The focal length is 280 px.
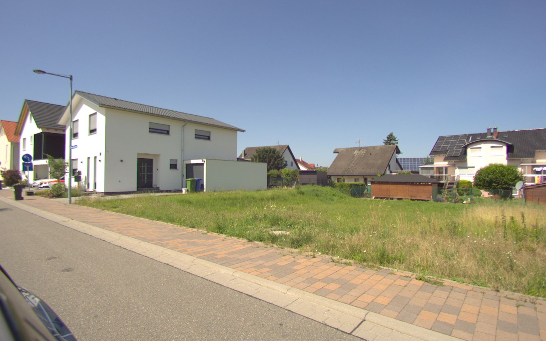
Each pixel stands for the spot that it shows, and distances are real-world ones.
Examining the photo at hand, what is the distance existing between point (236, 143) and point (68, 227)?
779 inches

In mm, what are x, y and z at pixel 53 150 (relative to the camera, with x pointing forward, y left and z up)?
(33313, 25246, 2166)

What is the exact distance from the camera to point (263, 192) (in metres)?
23.7

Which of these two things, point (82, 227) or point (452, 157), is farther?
point (452, 157)

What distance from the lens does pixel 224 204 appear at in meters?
18.8

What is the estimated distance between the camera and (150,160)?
72.2ft

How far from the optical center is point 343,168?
57887 mm

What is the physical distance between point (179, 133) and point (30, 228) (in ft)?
50.5

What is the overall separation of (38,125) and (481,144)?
57.4 metres

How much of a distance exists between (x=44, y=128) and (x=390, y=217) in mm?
34140

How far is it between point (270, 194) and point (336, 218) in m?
6.77

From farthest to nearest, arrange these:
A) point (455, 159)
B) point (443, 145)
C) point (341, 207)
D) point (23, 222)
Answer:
1. point (443, 145)
2. point (455, 159)
3. point (341, 207)
4. point (23, 222)

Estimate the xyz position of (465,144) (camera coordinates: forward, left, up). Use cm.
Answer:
(4738, -3285, 409)

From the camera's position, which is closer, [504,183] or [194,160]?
[194,160]

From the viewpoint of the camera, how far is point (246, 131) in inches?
1083

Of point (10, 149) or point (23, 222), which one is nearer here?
point (23, 222)

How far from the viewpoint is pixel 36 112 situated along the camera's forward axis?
31.5 meters

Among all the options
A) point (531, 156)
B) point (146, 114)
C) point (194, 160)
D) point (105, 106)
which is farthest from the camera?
point (531, 156)

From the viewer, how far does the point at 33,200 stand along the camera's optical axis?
17.7m

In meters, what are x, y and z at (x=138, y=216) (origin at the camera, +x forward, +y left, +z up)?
(9.96, 4.59, -1.60)

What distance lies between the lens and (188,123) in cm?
2336

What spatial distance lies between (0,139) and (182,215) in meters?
50.1

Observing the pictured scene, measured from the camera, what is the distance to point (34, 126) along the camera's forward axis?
3191 centimetres
